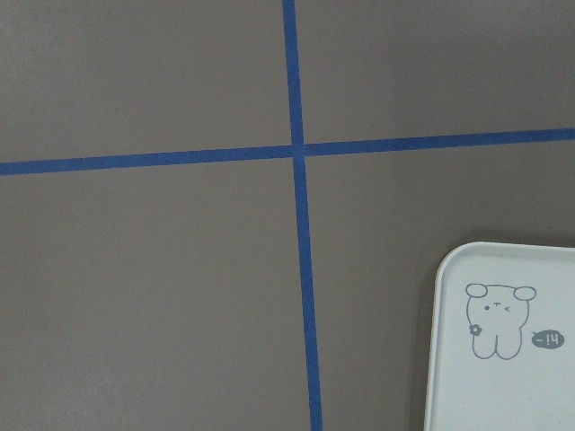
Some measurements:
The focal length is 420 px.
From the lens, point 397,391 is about 0.349 meters away.
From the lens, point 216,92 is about 0.339 meters away.
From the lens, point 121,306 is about 0.341 meters away.
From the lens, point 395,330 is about 0.348 meters away.
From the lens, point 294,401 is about 0.347 meters away.
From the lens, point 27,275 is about 0.338 meters away.
